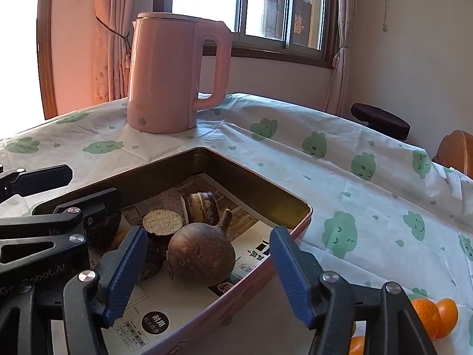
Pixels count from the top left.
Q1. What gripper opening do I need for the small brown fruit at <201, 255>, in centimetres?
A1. Approximately 4.5 centimetres

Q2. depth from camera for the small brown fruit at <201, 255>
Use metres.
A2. Approximately 0.139 metres

